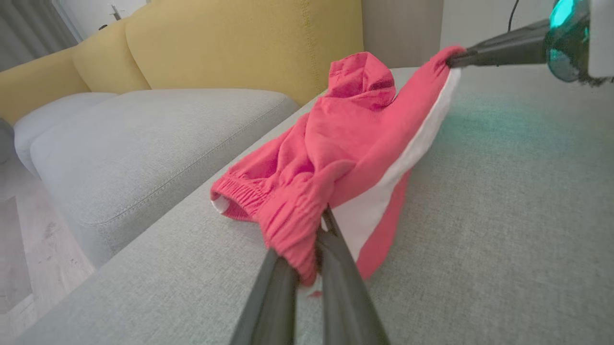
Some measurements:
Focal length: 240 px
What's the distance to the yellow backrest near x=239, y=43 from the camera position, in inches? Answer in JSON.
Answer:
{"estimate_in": 27.5}
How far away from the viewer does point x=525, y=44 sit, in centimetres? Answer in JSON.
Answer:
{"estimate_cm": 18.2}
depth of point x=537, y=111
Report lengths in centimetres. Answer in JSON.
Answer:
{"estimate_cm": 26.6}
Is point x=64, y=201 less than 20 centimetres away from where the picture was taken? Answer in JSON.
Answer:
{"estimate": false}
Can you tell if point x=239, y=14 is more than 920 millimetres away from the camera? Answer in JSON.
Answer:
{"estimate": false}
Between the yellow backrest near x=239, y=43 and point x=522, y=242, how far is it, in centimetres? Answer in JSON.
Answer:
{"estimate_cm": 79.5}
